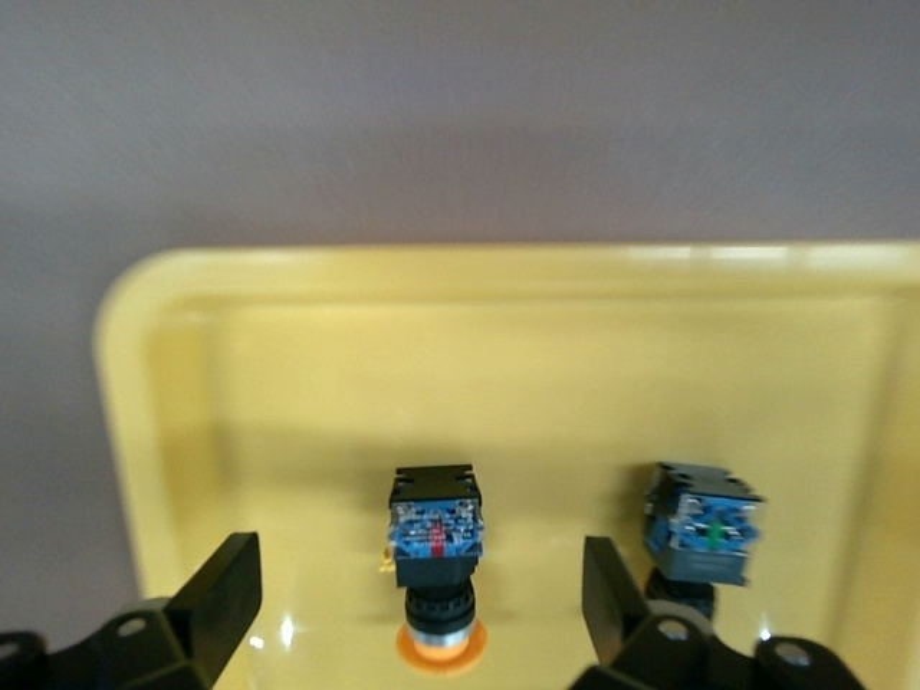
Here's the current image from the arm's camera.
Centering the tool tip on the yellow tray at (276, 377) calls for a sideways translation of 2.5 in to the left.
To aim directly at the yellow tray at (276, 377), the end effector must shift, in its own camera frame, up.
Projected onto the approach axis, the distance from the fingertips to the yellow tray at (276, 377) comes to 2.5 in.
